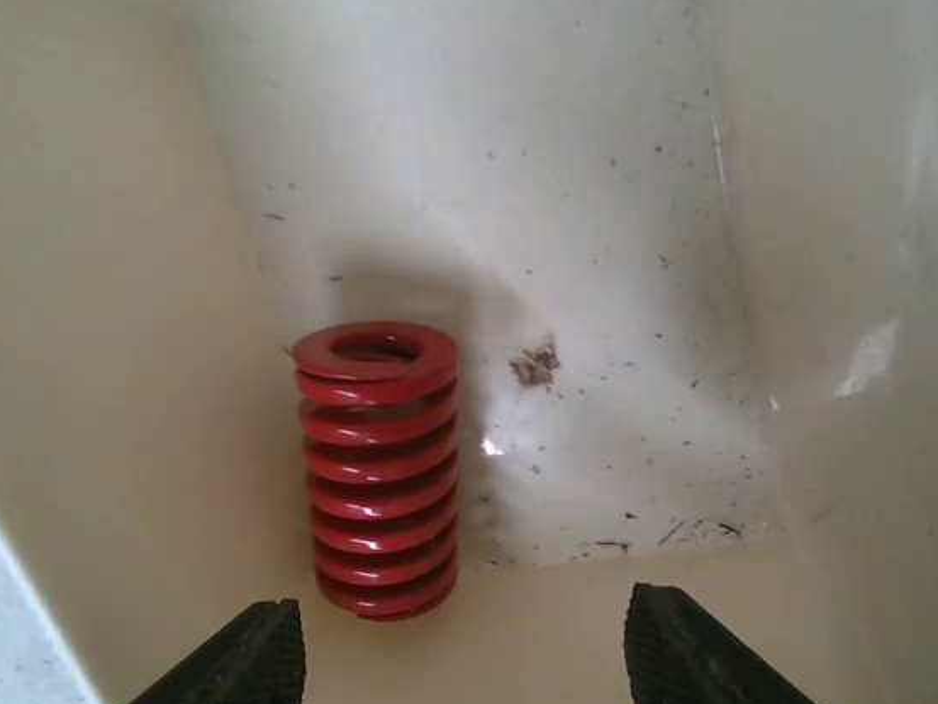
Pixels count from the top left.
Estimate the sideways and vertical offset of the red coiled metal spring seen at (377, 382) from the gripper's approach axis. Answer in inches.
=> In the gripper's frame, pointing the fingers straight at the red coiled metal spring seen at (377, 382) calls for a shift of 0.5 inches left and 0.9 inches up.
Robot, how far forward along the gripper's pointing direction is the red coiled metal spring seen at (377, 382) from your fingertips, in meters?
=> Around 0.032 meters forward.
